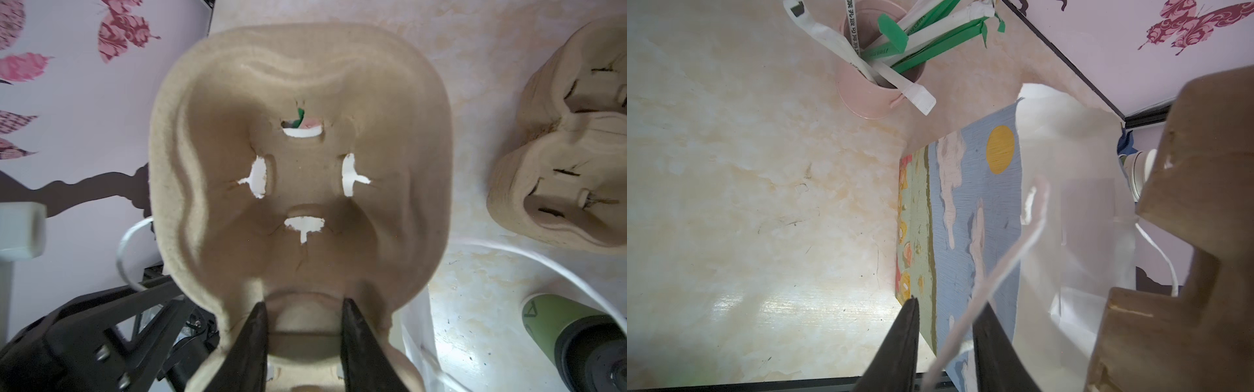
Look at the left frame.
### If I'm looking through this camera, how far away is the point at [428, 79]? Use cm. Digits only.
7.3

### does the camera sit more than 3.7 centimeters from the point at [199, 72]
yes

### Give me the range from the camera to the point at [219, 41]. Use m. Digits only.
0.072

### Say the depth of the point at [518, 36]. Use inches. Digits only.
13.1

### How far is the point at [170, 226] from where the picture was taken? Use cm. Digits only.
8.0

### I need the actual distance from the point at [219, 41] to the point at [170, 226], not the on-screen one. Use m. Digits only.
0.062

